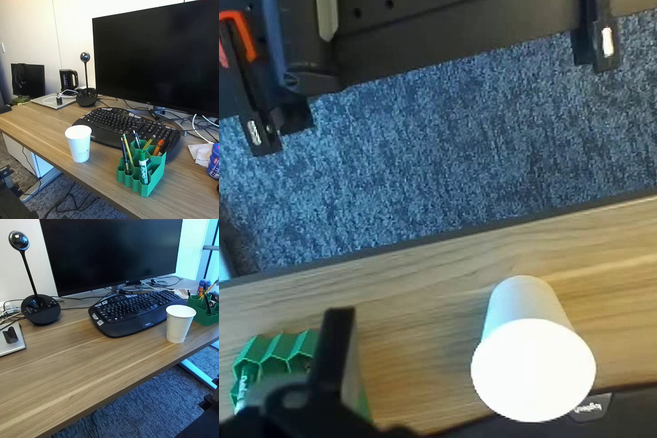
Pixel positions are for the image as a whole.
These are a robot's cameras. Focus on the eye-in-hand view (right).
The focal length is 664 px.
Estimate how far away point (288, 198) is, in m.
1.365
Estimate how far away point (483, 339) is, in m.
0.484
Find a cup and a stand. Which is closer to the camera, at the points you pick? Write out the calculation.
Cup: at (531, 365), depth ≈ 48.6 cm
Stand: at (277, 352), depth ≈ 59.0 cm
Compare the depths: 48.6 < 59.0
Answer: cup
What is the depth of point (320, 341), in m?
0.139
